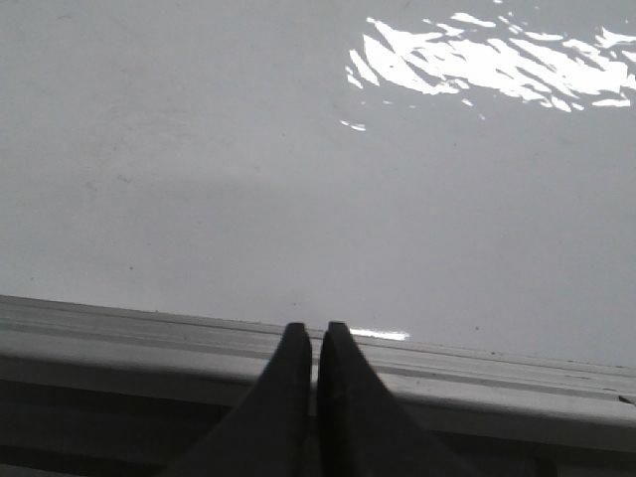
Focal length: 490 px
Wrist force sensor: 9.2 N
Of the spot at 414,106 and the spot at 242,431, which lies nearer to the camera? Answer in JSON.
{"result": "spot at 242,431"}

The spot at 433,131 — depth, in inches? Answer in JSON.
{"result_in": 7.2}

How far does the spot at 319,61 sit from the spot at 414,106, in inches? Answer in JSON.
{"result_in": 1.6}

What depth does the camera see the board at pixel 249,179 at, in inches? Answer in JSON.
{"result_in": 6.9}

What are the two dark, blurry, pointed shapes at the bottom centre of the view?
They look like the tips of the gripper's own fingers.

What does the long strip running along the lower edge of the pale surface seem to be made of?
Silvery metal, perhaps aluminium

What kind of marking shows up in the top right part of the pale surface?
Bright, streaky white light reflections

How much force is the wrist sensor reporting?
9.2 N

